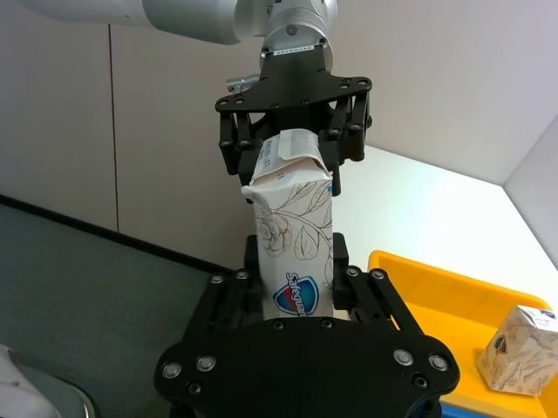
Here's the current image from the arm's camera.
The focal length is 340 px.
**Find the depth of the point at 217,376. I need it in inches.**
about 4.0 inches

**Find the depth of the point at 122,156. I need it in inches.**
about 42.0 inches

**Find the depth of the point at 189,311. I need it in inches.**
about 43.9 inches

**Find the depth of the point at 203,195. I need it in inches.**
about 42.8 inches

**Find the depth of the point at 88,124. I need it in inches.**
about 40.3 inches

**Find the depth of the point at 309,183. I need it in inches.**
about 5.5 inches

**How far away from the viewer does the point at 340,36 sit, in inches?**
about 29.4 inches

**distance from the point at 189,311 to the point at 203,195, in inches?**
about 15.0 inches

